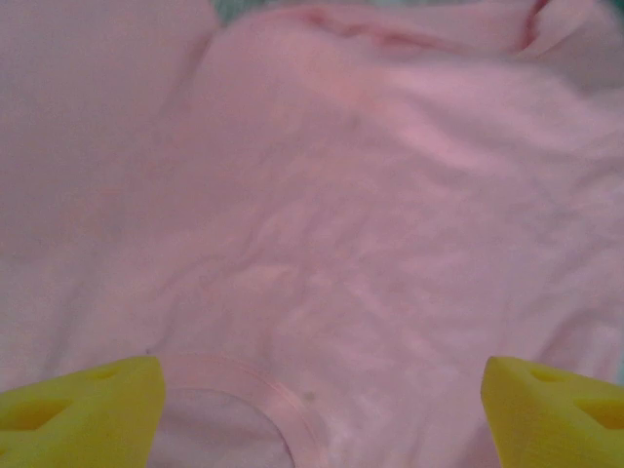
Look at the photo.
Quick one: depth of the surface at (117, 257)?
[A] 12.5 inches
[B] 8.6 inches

[B]

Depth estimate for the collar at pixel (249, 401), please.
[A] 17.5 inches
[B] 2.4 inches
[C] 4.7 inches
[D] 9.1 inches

[D]

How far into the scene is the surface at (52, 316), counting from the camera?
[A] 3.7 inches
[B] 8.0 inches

[B]

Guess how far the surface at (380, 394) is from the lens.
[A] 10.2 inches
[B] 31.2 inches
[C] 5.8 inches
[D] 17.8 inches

[A]

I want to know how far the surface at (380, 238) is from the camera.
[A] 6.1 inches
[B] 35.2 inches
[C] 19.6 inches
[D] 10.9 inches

[D]

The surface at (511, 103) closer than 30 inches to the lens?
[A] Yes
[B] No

[A]

